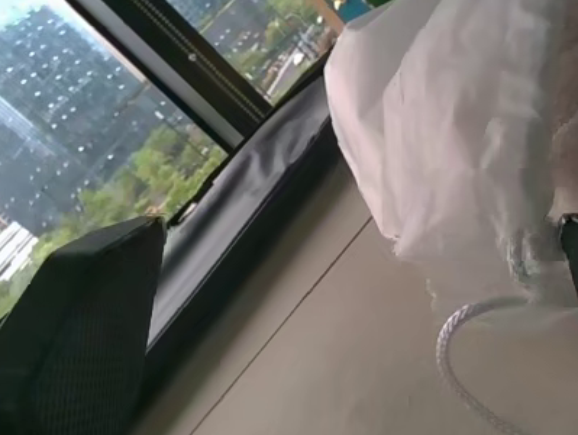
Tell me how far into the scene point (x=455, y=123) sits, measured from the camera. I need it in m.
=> ~0.117 m
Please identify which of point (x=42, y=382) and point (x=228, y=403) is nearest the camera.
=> Point (x=42, y=382)
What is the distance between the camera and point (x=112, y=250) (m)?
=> ~0.080 m
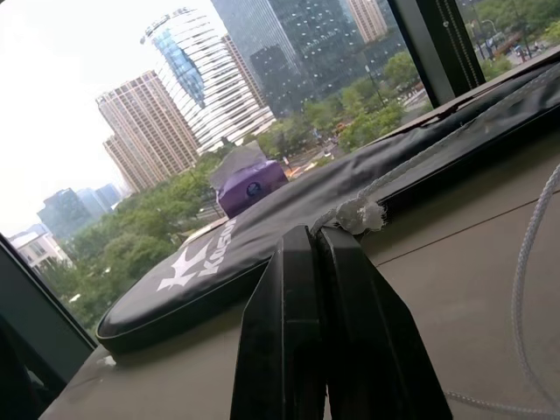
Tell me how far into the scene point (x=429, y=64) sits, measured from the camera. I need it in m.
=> ~0.867 m
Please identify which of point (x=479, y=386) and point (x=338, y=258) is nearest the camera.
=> Point (x=338, y=258)
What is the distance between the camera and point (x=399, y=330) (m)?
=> ~0.062 m
